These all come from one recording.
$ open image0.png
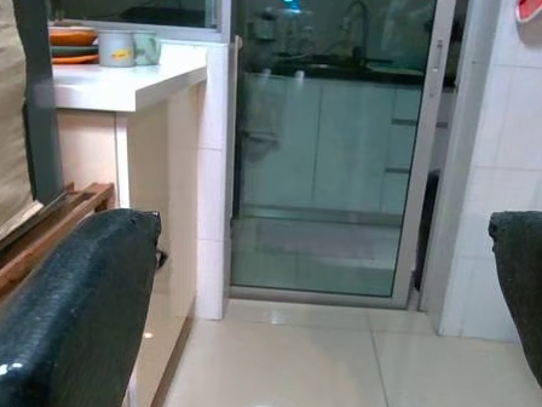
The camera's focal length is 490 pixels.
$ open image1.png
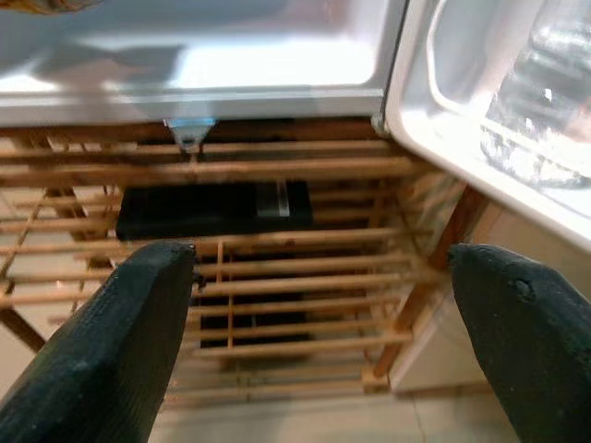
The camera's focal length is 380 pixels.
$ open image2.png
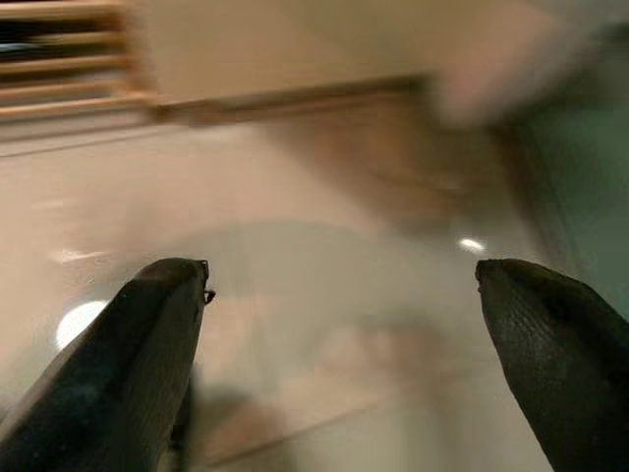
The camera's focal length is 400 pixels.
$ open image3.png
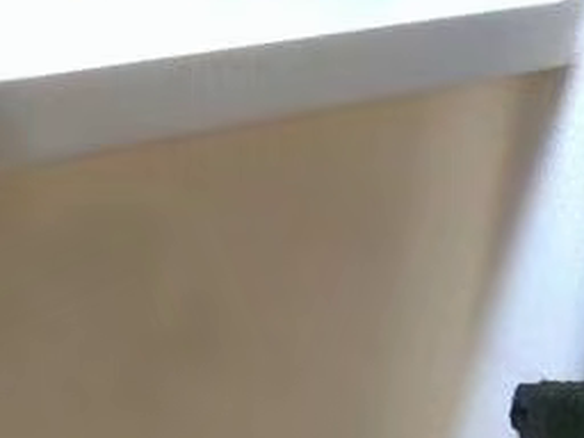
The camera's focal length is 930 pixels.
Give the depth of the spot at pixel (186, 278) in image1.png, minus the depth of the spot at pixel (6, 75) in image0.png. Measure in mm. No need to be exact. -437 millimeters
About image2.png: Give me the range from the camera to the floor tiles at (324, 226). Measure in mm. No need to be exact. about 808 millimeters
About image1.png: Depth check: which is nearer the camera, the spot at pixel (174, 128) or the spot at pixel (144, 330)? the spot at pixel (144, 330)
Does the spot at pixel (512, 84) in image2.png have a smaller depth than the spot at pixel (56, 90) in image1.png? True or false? false
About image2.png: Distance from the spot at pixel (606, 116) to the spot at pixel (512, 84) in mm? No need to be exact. about 186 millimeters
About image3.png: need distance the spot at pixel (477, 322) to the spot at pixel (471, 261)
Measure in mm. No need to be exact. about 60 millimeters
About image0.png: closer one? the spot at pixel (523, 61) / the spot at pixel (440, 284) the spot at pixel (523, 61)
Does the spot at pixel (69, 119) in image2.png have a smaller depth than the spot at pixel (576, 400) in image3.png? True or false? false
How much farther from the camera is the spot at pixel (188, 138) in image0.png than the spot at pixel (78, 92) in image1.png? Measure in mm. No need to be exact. 802 millimeters
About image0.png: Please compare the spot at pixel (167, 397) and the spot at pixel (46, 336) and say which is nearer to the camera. the spot at pixel (46, 336)
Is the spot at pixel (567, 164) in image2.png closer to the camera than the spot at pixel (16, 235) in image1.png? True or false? false
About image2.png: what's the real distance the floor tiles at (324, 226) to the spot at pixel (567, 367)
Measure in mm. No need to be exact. about 742 millimeters
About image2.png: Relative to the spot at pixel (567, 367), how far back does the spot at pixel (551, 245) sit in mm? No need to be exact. about 788 millimeters
